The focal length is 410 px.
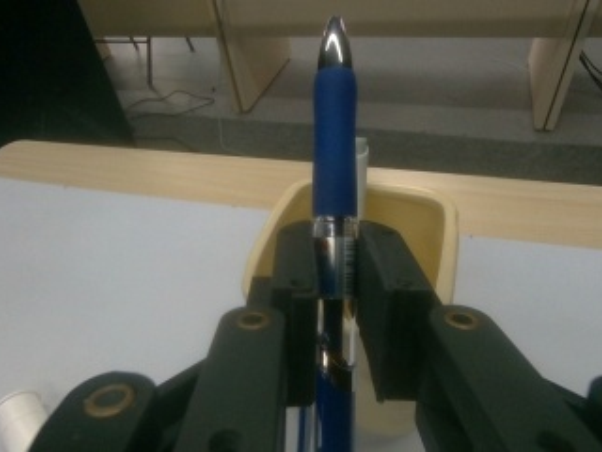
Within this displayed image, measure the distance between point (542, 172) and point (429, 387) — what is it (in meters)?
1.58

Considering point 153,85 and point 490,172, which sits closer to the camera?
point 490,172

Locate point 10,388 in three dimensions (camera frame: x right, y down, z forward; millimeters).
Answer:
(-196, 110, 272)

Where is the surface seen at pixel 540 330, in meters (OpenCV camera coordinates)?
(0.150, 0.065, 0.255)

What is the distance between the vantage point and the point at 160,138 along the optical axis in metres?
1.80

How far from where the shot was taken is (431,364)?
0.07m

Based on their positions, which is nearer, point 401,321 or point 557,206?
point 401,321

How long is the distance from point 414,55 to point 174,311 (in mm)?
2180

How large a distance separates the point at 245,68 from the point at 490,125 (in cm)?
103.8

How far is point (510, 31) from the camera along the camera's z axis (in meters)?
1.41

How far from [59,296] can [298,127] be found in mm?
1505

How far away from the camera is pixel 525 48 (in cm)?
207.9

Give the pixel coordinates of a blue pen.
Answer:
[333, 132]

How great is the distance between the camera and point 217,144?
1.72 meters

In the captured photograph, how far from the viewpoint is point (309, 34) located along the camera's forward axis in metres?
1.58

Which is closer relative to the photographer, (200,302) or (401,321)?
(401,321)

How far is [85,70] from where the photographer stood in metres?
1.25

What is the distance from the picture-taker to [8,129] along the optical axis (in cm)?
125.6

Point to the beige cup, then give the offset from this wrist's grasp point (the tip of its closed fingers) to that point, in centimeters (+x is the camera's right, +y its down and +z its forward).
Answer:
(437, 221), offset (5.6, -0.9, 8.1)
